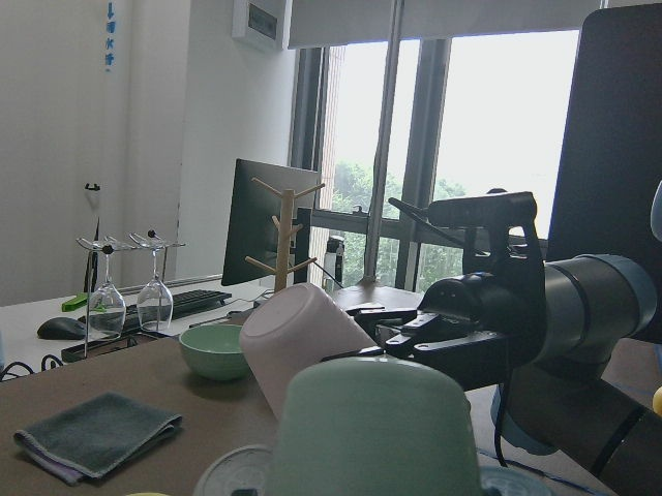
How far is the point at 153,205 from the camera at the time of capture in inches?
100.01

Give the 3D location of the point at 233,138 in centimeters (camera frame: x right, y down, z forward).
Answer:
(-56.2, -64.0, 275.1)

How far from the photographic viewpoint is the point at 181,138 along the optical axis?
2.422 metres

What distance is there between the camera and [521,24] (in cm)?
243.0

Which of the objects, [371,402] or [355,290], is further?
[355,290]

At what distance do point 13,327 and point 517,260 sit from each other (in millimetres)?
1196

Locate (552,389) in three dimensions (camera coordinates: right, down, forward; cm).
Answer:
(20.9, 13.1, 45.4)

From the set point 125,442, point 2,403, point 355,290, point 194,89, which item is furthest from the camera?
point 194,89

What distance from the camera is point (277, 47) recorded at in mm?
2895

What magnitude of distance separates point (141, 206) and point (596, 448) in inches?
99.69

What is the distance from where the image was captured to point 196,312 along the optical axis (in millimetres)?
1381

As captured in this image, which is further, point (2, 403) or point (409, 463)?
point (2, 403)

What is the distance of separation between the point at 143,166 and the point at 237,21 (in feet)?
3.088

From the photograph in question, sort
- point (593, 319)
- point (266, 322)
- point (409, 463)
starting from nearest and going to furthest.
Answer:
point (409, 463)
point (266, 322)
point (593, 319)

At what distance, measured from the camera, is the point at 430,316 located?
353 mm

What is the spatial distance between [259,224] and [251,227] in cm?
3.4

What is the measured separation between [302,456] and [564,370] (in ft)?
1.289

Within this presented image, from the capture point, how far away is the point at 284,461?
0.131 m

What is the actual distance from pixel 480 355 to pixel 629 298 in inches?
8.28

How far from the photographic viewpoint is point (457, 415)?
0.445 feet

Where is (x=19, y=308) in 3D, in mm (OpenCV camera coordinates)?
(-841, 155, 1291)

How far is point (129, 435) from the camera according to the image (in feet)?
1.756

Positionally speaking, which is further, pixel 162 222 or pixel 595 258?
pixel 162 222
